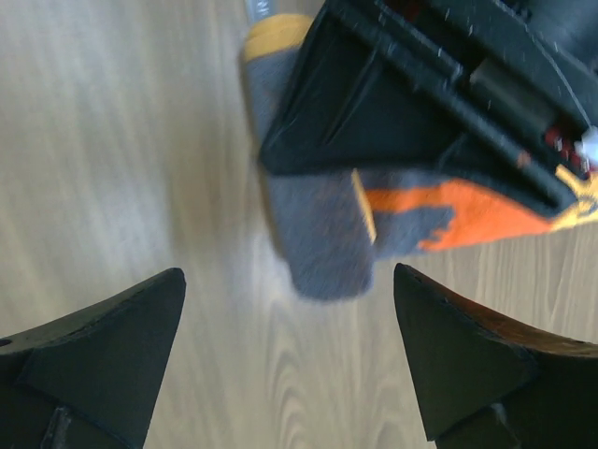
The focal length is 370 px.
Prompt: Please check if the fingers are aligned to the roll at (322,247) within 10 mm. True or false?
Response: False.

